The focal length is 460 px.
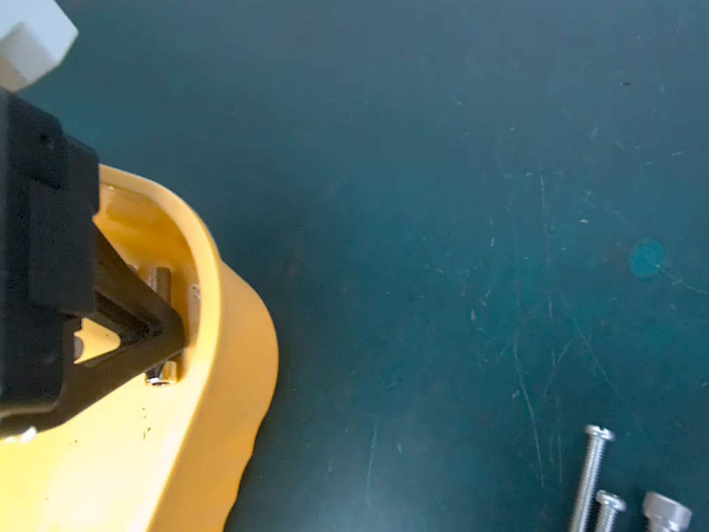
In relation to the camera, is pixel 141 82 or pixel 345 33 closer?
pixel 345 33

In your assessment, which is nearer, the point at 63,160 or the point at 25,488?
the point at 63,160

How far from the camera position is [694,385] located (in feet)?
0.490

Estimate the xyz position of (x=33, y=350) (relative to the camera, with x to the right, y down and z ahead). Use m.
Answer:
(-0.064, 0.016, 0.096)

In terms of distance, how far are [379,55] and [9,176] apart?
18.0cm

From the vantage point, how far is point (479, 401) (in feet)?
0.543

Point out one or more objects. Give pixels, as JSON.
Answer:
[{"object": "screw", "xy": [162, 374]}]

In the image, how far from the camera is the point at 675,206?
17.4 centimetres

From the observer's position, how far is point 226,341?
136mm

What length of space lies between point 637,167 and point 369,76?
0.418ft

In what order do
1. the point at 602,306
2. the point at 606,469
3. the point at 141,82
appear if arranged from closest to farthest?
the point at 606,469 → the point at 602,306 → the point at 141,82

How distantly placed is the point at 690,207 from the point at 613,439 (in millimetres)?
90

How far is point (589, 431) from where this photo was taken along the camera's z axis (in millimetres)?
150

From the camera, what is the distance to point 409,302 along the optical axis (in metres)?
0.186

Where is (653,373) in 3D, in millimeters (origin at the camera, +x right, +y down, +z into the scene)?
(106, 36, 154)

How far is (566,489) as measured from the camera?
0.484ft

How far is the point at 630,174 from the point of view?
18.3 centimetres

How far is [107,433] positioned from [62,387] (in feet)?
0.382
